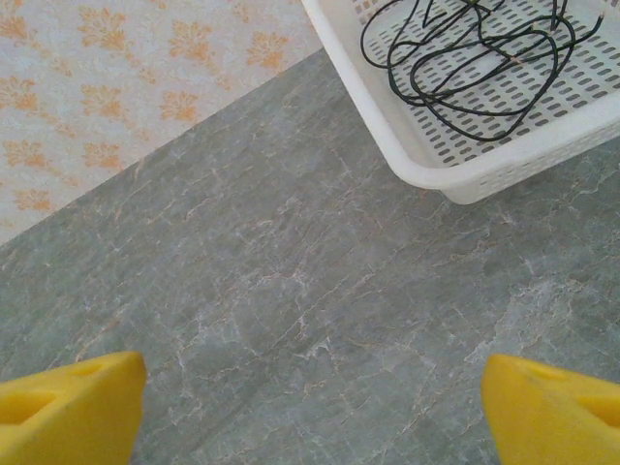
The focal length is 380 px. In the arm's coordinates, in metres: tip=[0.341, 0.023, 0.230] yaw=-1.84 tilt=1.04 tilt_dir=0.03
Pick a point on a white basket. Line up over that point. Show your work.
White basket: pixel (575, 116)
Where the gripper would land: (450, 416)
Offset right in the picture ~ 0.106 m
Offset up in the picture ~ 0.140 m
Picture right, in the arm's axes = (cos(yaw), sin(yaw)) = (cos(-1.84), sin(-1.84)) = (-0.266, -0.964)
Picture up, in the arm's axes = (-sin(yaw), cos(yaw)) = (0.964, -0.266)
Move = offset right * picture right + offset up * picture up = 0.106 * (-0.266, -0.964) + 0.140 * (0.964, -0.266) = (0.107, -0.139) m
Target = tip + move = (0.341, 0.023) + (0.107, -0.139) = (0.448, -0.116) m
Distance to move = sqrt(0.107**2 + (-0.139)**2) = 0.175 m
Lined up already (within 0.02 m)? 0.175 >= 0.02, so no
